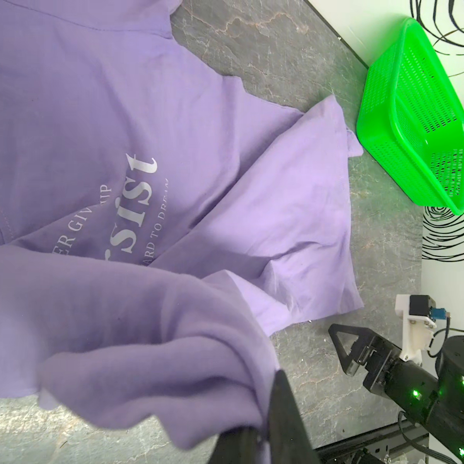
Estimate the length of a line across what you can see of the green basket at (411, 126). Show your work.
Actual size ≈ 36.0 cm
Edges: (378, 59), (458, 214)
Apparent size = √((458 - 378)² + (214 - 59)²) = 174 px
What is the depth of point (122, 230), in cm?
27.0
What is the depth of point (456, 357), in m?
0.266
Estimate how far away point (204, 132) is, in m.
0.331
